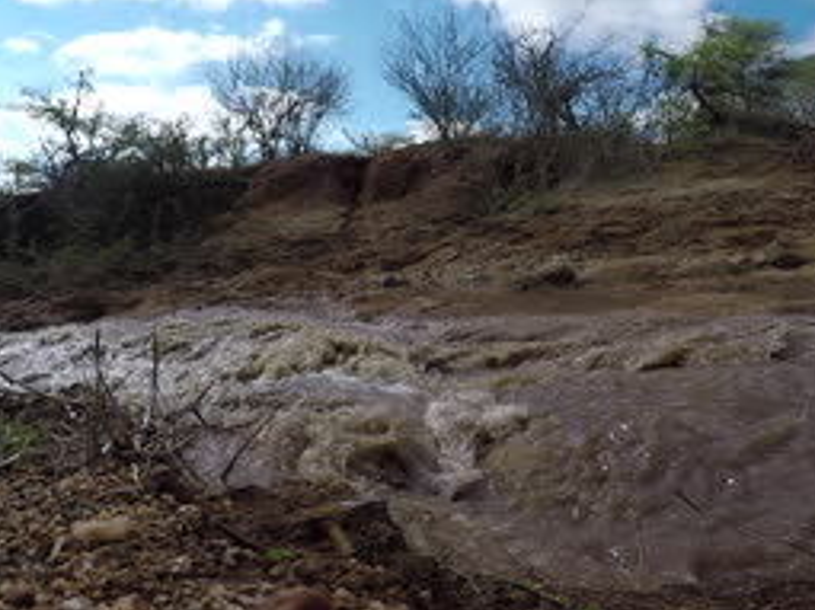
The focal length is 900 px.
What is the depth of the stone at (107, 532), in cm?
225.2
